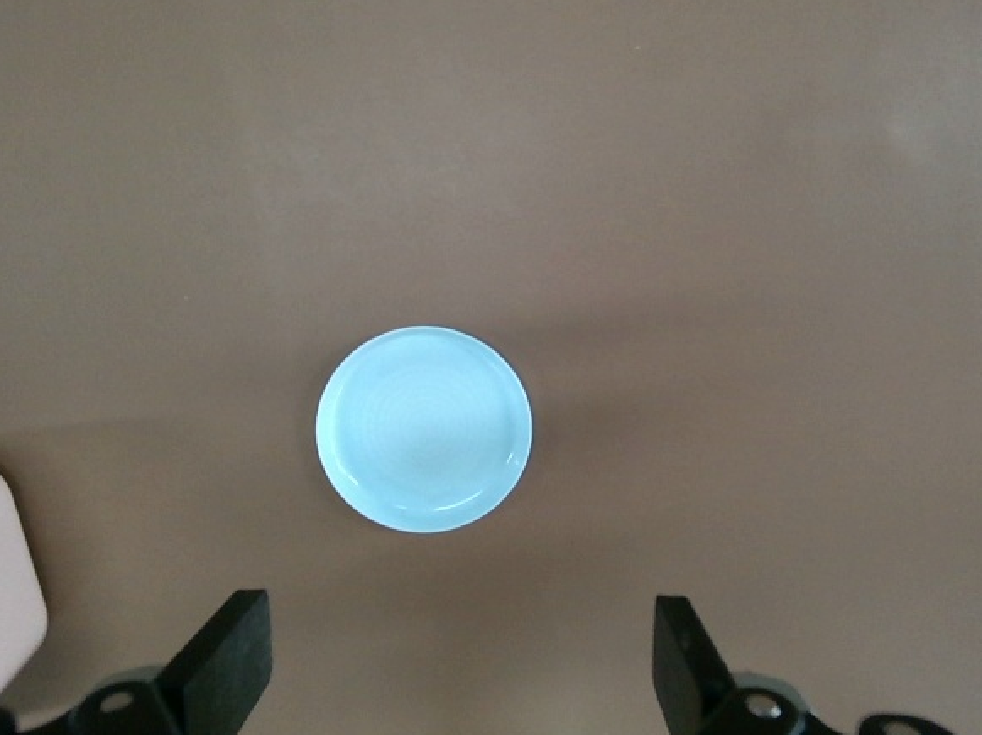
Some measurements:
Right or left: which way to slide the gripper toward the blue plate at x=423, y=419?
Left
